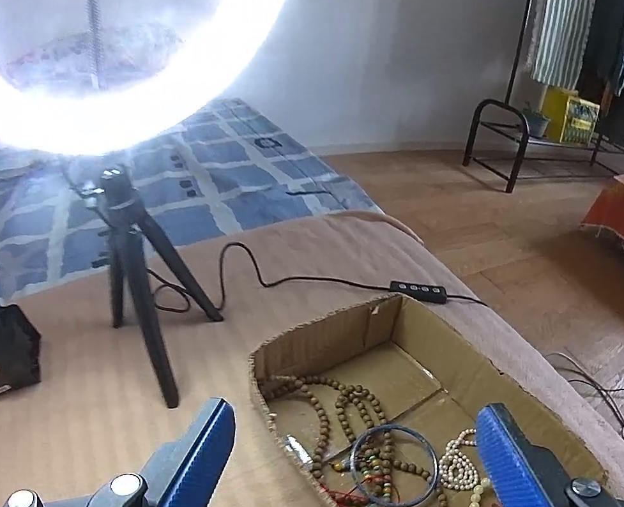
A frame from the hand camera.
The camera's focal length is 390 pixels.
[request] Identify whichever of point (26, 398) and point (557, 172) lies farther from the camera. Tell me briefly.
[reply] Farther: point (557, 172)
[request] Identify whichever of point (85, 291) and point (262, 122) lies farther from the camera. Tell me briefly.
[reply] Farther: point (262, 122)
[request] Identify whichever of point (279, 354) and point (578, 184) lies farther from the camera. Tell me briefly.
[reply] Farther: point (578, 184)
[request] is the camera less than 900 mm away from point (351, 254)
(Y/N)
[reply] Y
